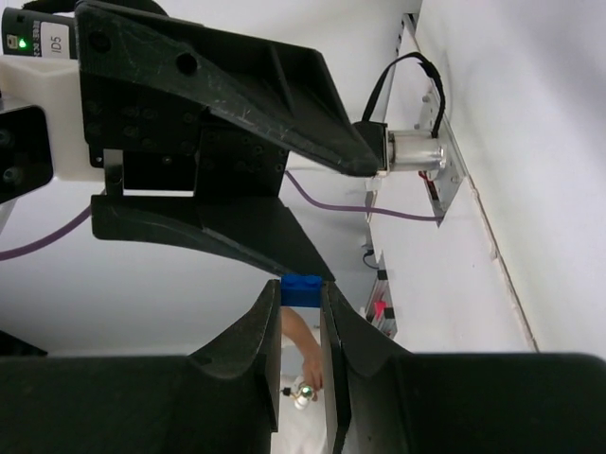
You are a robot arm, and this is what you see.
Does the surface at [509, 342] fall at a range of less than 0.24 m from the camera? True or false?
False.

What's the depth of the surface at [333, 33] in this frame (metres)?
0.797 m.

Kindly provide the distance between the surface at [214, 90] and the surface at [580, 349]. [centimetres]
35.5 cm.

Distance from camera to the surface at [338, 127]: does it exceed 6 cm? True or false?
True.

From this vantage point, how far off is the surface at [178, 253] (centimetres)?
140.3 cm.

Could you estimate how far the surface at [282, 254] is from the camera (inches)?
6.8 in.

